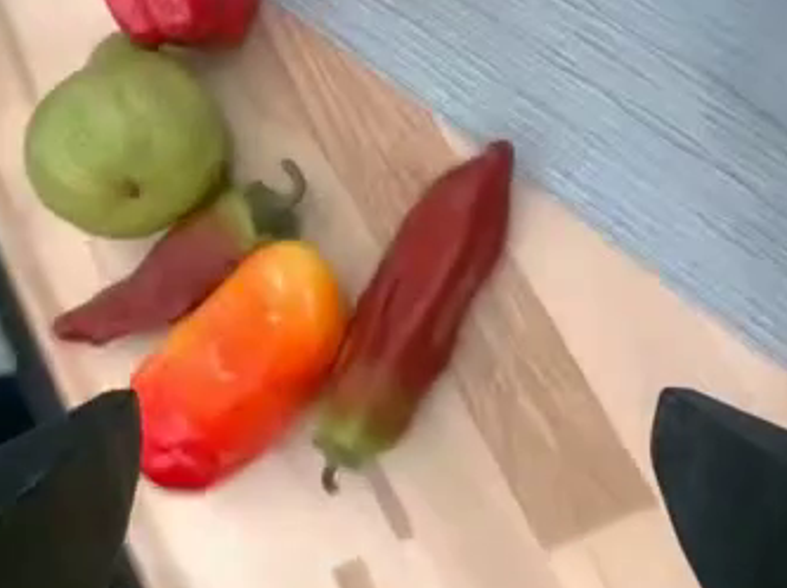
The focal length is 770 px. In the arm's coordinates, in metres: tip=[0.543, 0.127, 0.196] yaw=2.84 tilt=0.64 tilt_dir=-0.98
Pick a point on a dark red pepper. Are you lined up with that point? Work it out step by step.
Dark red pepper: at (419, 298)
Going straight down, the gripper lands at: (616, 356)
Error right in the picture ≈ -0.062 m
Error up in the picture ≈ 0.021 m
Picture right, in the arm's axes = (cos(yaw), sin(yaw)) = (cos(2.84), sin(2.84)) = (-0.955, 0.297)
Picture up, in the arm's axes = (-sin(yaw), cos(yaw)) = (-0.297, -0.955)
Move = error right * picture right + error up * picture up = -0.062 * (-0.955, 0.297) + 0.021 * (-0.297, -0.955) = (0.053, -0.038) m
Target = tip + move = (0.543, 0.127) + (0.053, -0.038) = (0.596, 0.089) m
Length of the move = sqrt(0.053^2 + (-0.038)^2) = 0.065 m
Lined up (within 0.02 m)? 0.065 >= 0.02, so no
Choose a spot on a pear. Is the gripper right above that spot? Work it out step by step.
Pear: at (124, 142)
Going straight down, the gripper lands at: (616, 356)
Error right in the picture ≈ -0.175 m
Error up in the picture ≈ 0.083 m
Picture right, in the arm's axes = (cos(yaw), sin(yaw)) = (cos(2.84), sin(2.84)) = (-0.955, 0.297)
Picture up, in the arm's axes = (-sin(yaw), cos(yaw)) = (-0.297, -0.955)
Move = error right * picture right + error up * picture up = -0.175 * (-0.955, 0.297) + 0.083 * (-0.297, -0.955) = (0.142, -0.131) m
Target = tip + move = (0.543, 0.127) + (0.142, -0.131) = (0.685, -0.004) m
Length of the move = sqrt(0.142^2 + (-0.131)^2) = 0.193 m
Lined up (within 0.02 m)? 0.193 >= 0.02, so no
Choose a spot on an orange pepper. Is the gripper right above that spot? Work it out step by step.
Orange pepper: at (237, 362)
Going straight down, the gripper lands at: (616, 356)
Error right in the picture ≈ -0.127 m
Error up in the picture ≈ -0.004 m
Picture right, in the arm's axes = (cos(yaw), sin(yaw)) = (cos(2.84), sin(2.84)) = (-0.955, 0.297)
Picture up, in the arm's axes = (-sin(yaw), cos(yaw)) = (-0.297, -0.955)
Move = error right * picture right + error up * picture up = -0.127 * (-0.955, 0.297) + (-0.004) * (-0.297, -0.955) = (0.122, -0.034) m
Target = tip + move = (0.543, 0.127) + (0.122, -0.034) = (0.665, 0.093) m
Length of the move = sqrt(0.122^2 + (-0.034)^2) = 0.127 m
Lined up (within 0.02 m)? 0.127 >= 0.02, so no
